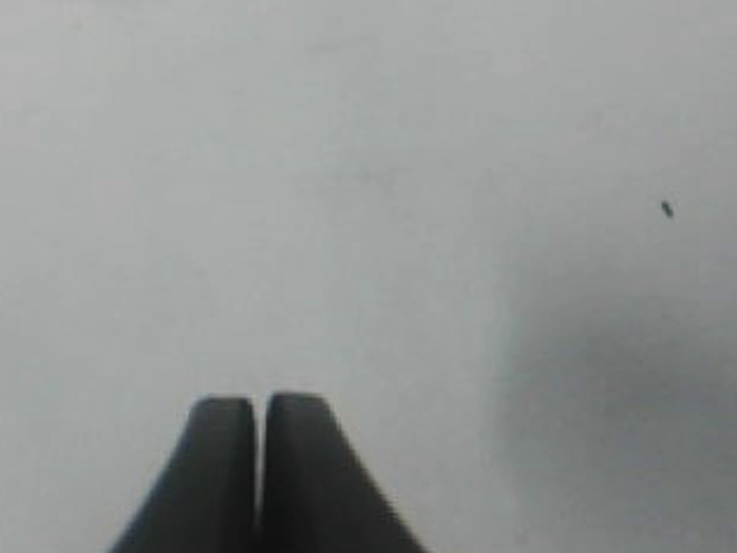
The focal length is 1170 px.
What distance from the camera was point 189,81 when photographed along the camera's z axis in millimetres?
206

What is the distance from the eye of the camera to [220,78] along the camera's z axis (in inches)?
8.04

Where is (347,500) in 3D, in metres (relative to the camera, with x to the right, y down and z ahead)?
(-0.002, 0.018, 0.097)

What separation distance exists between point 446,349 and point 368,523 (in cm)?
9.8

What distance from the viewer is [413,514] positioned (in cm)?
19.1

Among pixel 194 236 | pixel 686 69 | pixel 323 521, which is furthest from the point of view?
pixel 194 236

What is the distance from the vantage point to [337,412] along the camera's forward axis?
195 millimetres

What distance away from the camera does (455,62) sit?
0.193 meters

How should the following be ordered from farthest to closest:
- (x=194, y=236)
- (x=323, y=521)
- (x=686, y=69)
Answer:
1. (x=194, y=236)
2. (x=686, y=69)
3. (x=323, y=521)

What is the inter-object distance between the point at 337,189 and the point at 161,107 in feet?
0.121

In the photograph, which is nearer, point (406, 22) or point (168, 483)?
point (168, 483)

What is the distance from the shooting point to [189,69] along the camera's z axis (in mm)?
206

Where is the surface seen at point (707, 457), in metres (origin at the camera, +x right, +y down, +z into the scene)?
(0.049, 0.026, 0.180)

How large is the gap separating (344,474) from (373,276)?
3.71 inches

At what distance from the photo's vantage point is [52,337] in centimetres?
21.0

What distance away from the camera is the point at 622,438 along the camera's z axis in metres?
0.183

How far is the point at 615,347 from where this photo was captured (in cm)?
18.4

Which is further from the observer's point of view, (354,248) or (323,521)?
(354,248)

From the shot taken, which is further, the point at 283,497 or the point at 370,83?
the point at 370,83

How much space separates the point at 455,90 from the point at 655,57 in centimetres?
3.1

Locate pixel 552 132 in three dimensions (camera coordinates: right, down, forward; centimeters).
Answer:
(2.9, -2.3, 18.8)

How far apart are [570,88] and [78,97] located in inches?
3.48

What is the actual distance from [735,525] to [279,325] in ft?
0.245
